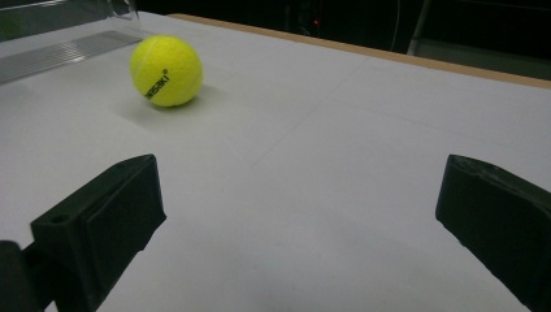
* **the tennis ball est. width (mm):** 62
